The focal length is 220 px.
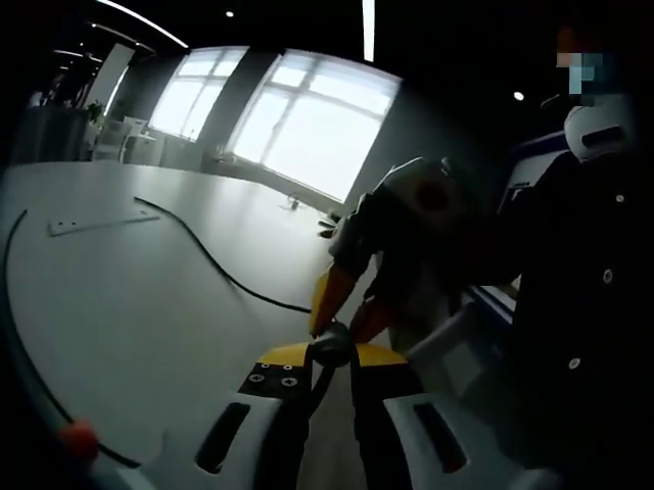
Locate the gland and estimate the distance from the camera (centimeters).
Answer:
(332, 346), 11.0 centimeters

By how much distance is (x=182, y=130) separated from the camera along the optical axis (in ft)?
8.52

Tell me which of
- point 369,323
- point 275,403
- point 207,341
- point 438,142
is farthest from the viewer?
point 438,142

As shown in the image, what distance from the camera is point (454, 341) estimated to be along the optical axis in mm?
267

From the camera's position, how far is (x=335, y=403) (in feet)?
0.66

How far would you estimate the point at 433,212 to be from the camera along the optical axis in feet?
0.53

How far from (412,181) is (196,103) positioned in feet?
13.18

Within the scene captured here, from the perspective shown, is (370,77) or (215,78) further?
(215,78)

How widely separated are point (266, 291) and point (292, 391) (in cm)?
31.2

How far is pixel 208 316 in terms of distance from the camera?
237 mm

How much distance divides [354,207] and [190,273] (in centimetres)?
210.4

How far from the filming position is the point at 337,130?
2238 millimetres

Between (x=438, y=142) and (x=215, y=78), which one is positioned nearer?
(x=438, y=142)

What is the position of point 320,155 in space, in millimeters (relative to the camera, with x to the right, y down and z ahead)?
(-119, -1056, 2324)

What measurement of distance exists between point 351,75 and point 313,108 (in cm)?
69.5

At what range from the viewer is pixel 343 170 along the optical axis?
2301 mm

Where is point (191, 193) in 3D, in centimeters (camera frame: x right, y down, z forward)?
(-52.8, -20.7, 68.2)

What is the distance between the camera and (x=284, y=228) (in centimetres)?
83.6
